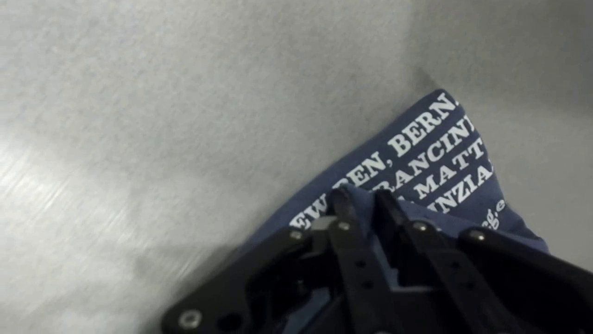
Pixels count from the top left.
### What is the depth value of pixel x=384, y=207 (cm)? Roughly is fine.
15 cm

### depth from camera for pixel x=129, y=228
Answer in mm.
153 mm

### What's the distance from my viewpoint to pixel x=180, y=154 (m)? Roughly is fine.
0.15 m

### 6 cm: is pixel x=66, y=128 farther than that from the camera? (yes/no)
yes

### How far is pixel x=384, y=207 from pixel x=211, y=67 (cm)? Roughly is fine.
10 cm

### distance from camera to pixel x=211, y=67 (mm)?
151 mm

